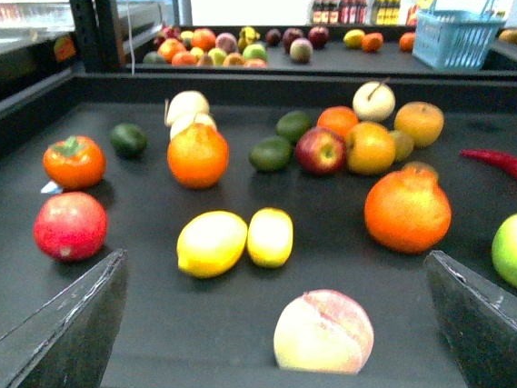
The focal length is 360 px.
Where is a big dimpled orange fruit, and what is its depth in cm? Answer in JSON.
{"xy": [407, 211], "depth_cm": 42.4}
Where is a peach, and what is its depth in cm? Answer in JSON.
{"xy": [324, 333], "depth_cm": 28.1}
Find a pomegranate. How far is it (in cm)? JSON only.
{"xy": [70, 225], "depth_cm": 41.4}
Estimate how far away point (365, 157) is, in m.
0.61
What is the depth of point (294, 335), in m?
0.29
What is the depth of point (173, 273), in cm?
43.4
